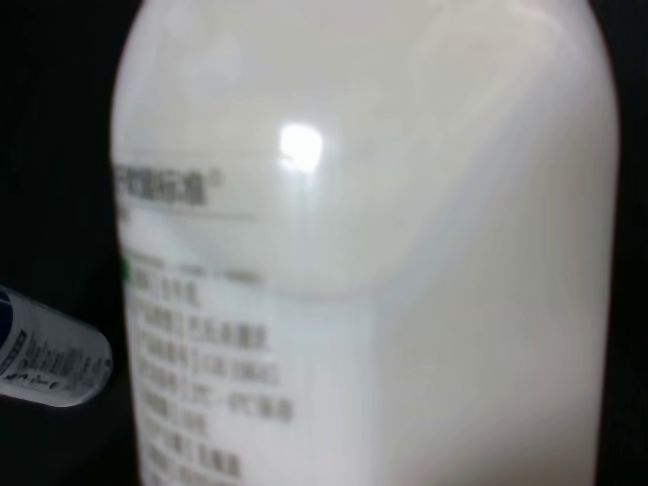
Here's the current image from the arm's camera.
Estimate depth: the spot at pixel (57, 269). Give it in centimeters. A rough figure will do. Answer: 41
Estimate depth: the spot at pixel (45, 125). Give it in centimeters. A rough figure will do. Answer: 46
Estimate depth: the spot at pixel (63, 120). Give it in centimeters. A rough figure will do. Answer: 46
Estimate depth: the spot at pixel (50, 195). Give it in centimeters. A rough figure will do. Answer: 44
